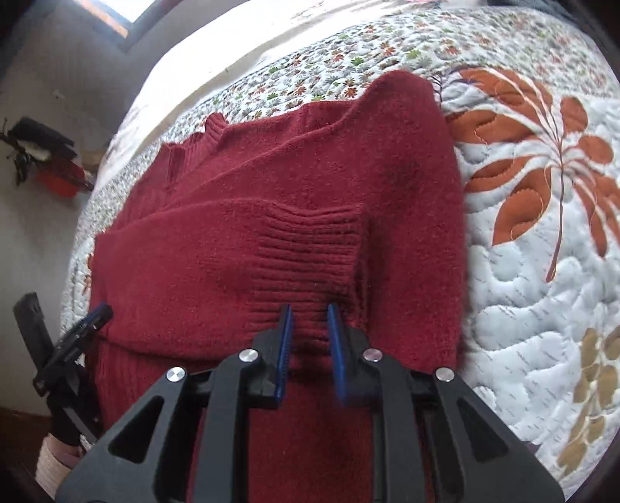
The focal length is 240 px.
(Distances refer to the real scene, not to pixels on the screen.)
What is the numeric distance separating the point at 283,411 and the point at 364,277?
0.08 m

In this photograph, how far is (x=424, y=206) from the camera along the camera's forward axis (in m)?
0.10

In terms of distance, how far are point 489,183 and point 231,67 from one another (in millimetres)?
404

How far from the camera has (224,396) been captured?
5.6cm

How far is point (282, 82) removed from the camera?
218 mm

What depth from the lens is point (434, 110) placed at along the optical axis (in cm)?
9.8

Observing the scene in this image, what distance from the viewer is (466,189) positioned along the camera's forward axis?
9.8cm

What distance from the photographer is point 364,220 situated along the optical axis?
113 millimetres

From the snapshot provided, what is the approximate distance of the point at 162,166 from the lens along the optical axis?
25.8 cm

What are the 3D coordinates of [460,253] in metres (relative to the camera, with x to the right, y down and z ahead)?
(0.064, -0.001, 0.087)

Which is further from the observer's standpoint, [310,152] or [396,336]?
[310,152]

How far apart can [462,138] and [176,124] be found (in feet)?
1.33

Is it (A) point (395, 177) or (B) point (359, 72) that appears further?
(B) point (359, 72)

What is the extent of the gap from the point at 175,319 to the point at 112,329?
0.13 m

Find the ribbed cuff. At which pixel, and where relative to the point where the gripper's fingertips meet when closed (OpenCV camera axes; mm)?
(310, 263), offset (-1, -32, -9)

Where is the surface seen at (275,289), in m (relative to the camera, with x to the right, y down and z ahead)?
(-0.018, 0.018, 0.125)

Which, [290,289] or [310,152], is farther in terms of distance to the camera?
[310,152]

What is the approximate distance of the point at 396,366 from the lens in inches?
2.68
